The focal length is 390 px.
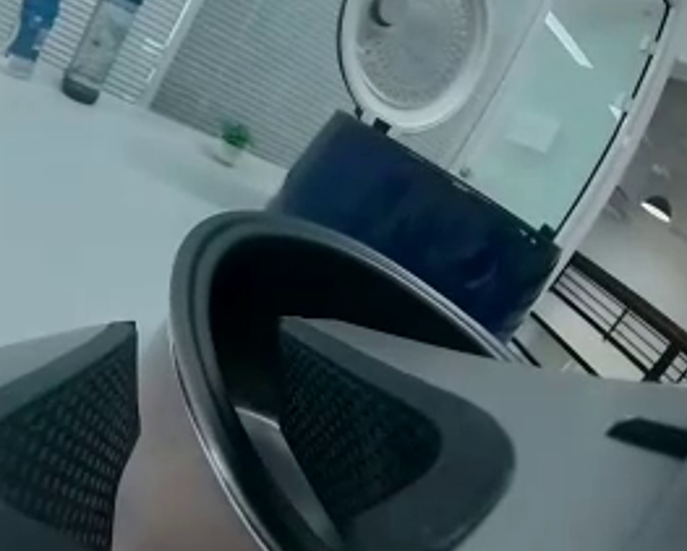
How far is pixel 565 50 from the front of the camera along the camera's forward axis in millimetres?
1640

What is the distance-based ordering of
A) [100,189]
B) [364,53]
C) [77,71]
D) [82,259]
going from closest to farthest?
[82,259] → [100,189] → [364,53] → [77,71]

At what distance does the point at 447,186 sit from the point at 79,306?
288 millimetres

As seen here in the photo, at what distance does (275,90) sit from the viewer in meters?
1.09

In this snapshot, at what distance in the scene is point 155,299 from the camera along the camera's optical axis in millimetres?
322

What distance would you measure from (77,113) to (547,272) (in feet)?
2.12

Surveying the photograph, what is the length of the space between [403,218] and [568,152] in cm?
210.2

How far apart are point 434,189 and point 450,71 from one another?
32.9cm

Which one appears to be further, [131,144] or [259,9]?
[259,9]

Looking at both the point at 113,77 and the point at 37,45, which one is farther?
the point at 113,77

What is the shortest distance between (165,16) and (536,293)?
3.417 feet

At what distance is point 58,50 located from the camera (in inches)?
29.79

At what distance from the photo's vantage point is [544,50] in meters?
1.60

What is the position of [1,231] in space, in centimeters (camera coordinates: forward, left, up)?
(24.1, 26.5, 1.5)

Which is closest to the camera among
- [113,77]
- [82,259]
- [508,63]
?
[82,259]

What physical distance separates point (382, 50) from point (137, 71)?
2.625 ft

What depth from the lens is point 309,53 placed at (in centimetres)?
106.6

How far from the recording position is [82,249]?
0.980ft

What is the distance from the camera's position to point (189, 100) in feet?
3.29

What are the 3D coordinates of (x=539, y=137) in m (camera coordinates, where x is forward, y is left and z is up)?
(1.896, -0.987, 0.601)

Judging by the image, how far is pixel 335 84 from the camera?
116.2 centimetres

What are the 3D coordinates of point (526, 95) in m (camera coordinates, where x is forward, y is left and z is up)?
(1.699, -0.868, 0.737)

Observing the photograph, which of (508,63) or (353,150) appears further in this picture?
(508,63)
